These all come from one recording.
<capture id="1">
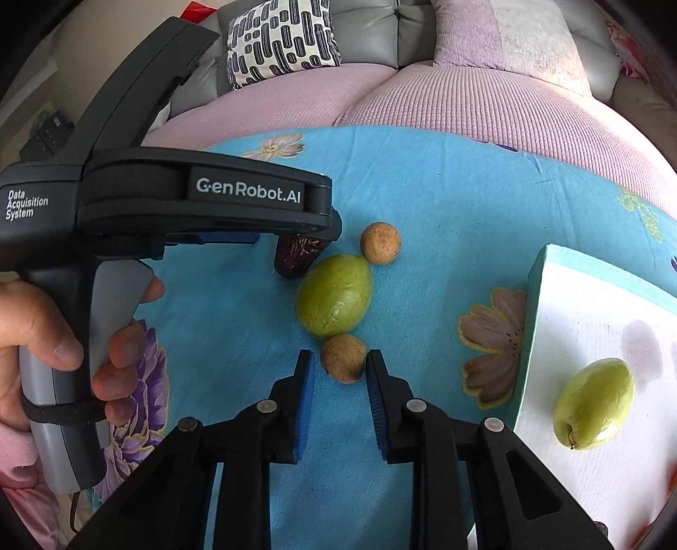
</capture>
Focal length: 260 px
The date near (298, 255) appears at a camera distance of 161mm.
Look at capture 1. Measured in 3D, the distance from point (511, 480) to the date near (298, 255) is 155mm.
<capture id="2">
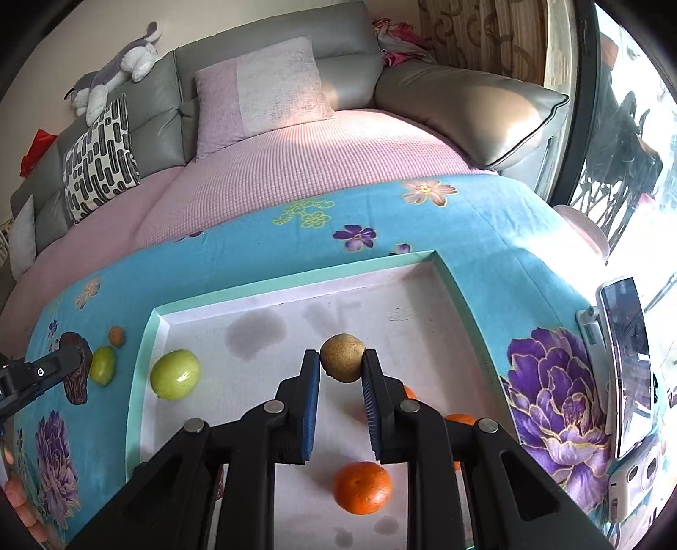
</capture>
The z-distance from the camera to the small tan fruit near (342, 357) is 111mm.
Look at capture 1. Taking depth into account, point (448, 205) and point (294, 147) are 193mm apart.
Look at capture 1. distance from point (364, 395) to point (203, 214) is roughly 107mm
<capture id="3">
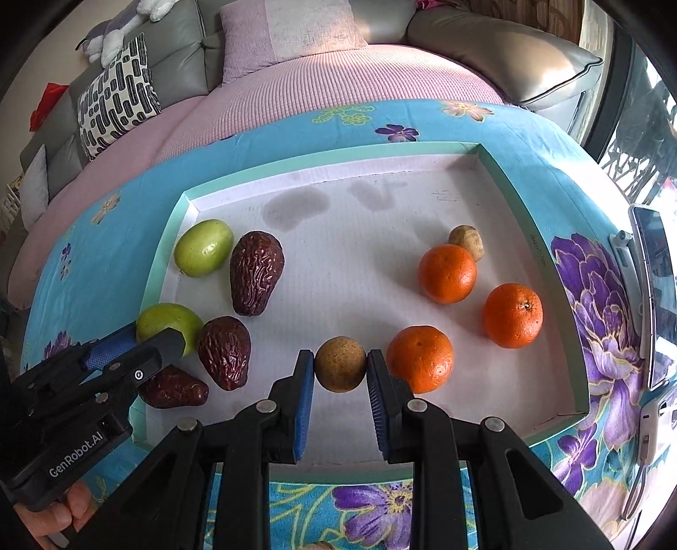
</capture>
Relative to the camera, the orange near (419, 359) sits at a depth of 117mm.
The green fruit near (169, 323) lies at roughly 135mm from the camera.
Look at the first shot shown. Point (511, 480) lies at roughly 41mm from the camera.
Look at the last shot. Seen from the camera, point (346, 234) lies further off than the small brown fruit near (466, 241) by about 42mm.
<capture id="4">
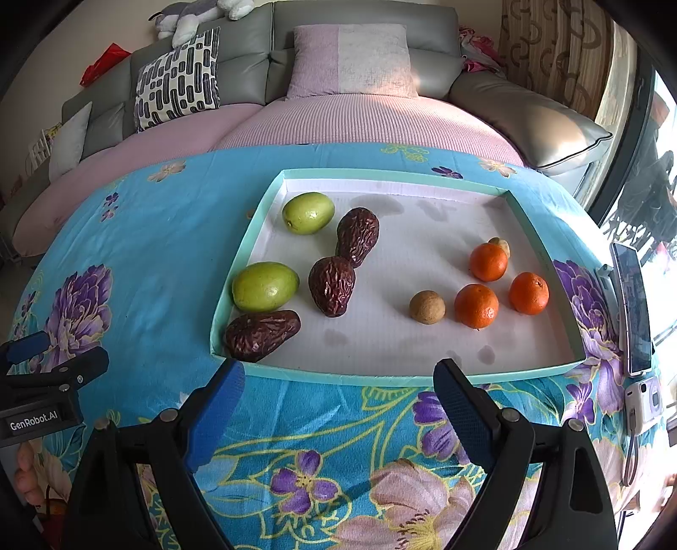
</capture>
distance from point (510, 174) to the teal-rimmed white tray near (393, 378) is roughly 435mm
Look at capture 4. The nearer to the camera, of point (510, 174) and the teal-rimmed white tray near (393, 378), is the teal-rimmed white tray near (393, 378).
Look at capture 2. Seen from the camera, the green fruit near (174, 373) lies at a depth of 173mm.
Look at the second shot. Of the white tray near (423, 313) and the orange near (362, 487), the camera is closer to the orange.
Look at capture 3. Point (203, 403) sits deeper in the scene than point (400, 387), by 51mm.
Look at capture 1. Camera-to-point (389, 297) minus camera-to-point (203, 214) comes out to 85mm.
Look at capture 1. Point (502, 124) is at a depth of 224mm.
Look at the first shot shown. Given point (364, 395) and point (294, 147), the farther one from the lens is point (294, 147).
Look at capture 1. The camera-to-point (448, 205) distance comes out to 170mm.
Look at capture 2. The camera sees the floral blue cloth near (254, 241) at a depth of 309mm.
